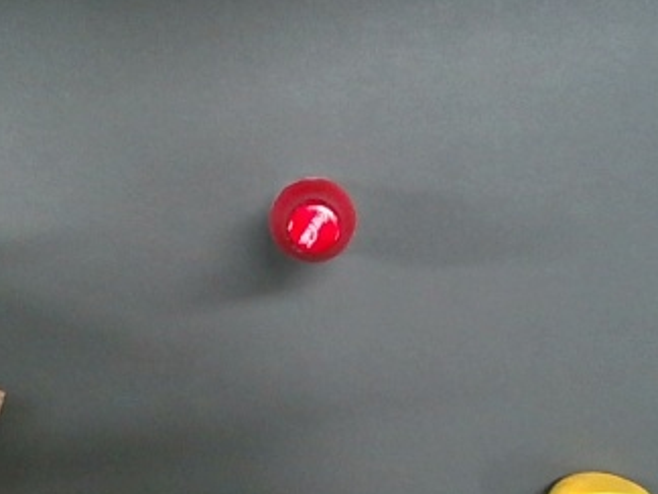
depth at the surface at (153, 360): 59.5 cm
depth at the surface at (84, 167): 58.0 cm
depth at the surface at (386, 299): 60.2 cm
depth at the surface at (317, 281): 59.8 cm
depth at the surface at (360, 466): 61.2 cm
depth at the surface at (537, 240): 60.4 cm
